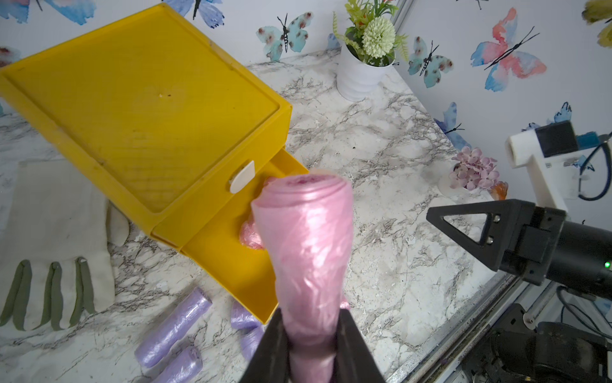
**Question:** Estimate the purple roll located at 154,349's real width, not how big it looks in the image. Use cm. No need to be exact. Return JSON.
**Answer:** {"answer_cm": 3}

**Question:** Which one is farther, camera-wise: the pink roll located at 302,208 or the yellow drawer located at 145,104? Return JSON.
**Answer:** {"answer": "yellow drawer"}

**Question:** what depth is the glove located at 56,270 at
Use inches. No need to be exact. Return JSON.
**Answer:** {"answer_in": 12}

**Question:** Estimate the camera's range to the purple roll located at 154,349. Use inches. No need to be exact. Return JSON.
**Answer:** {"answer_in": 11}

